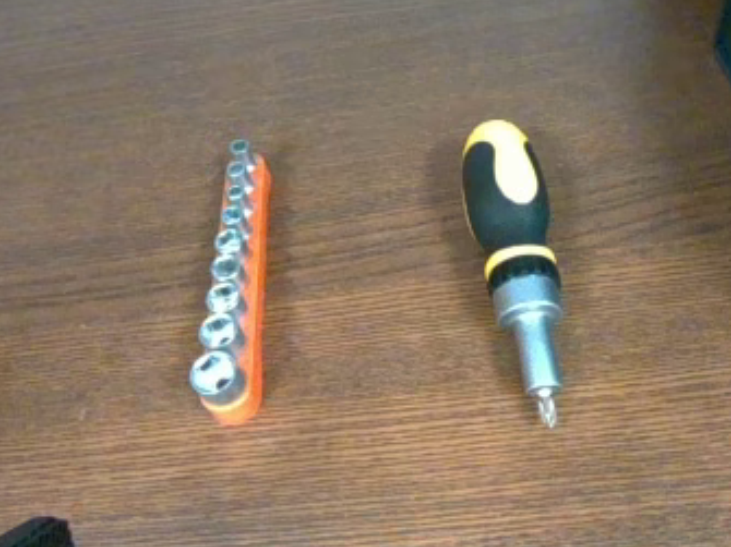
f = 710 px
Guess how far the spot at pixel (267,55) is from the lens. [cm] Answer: 36.6 cm from the camera.
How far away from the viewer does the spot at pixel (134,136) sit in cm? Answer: I'd say 34.6 cm.
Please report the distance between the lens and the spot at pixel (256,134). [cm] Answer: Estimated at 33.1 cm.
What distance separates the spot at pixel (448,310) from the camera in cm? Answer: I'd estimate 25.4 cm.
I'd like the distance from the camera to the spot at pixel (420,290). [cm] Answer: 26.1 cm.
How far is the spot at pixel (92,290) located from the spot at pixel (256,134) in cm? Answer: The distance is about 10.0 cm.
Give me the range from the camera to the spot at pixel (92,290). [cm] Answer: 29.1 cm, roughly.
